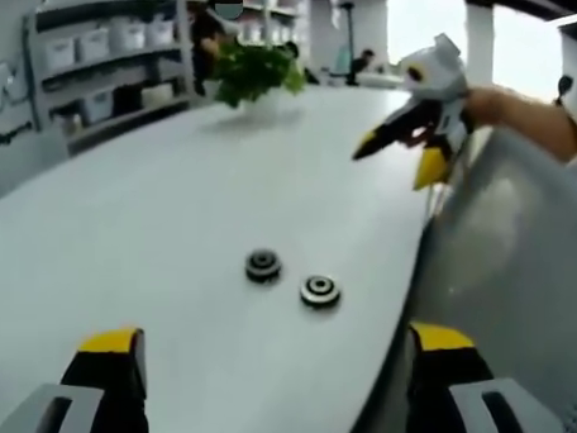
1. Pick the farther one: the spot at pixel (x=347, y=53) or the spot at pixel (x=397, y=46).
The spot at pixel (x=397, y=46).
2. Point to a plant, then give the depth in feet.
(x=254, y=72), 2.6 feet
3. For my depth test, please say which of the counter at (x=147, y=185) and the spot at pixel (x=84, y=72) is the farther object.
The spot at pixel (x=84, y=72).
4. Measured from the camera, is the spot at pixel (x=308, y=412) farther than the spot at pixel (x=124, y=132)? (yes/no)
No.
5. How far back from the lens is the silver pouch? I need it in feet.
I'd need a view that shows the silver pouch, and this one doesn't.
